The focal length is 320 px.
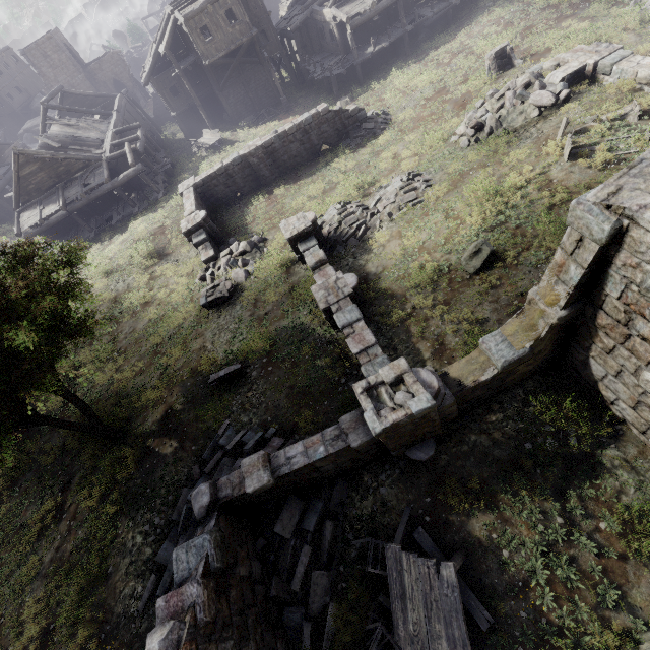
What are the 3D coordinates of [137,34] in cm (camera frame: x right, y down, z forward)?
(-4602, -7146, 7981)

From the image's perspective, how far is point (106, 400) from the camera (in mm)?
14336

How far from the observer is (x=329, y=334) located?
1223 cm

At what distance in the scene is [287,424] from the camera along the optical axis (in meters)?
10.5

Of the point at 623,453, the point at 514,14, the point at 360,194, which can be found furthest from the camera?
the point at 514,14

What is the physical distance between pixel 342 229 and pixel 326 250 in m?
1.33

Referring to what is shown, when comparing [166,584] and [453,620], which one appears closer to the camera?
[453,620]

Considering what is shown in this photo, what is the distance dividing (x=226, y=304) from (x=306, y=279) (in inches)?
158

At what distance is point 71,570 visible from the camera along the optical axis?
9.89 meters

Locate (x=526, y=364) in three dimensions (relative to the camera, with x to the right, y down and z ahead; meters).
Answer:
(4.58, 0.89, 7.39)

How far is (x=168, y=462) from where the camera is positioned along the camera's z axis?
10875 mm

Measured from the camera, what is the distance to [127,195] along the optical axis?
28.0 metres

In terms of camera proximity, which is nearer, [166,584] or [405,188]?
[166,584]

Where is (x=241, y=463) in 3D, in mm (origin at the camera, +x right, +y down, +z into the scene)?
(-1973, 3264, 7652)

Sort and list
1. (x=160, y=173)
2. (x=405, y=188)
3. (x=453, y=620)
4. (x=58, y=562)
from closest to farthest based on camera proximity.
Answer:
1. (x=453, y=620)
2. (x=58, y=562)
3. (x=405, y=188)
4. (x=160, y=173)

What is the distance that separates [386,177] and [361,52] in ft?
58.8

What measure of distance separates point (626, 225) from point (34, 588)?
17.1 metres

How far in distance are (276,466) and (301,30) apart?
41774mm

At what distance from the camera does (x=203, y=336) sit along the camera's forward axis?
14.5m

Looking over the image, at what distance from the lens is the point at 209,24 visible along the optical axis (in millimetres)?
25828

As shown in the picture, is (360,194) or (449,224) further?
(360,194)

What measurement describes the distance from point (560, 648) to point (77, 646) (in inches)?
438

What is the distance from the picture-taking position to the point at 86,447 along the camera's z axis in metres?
13.0
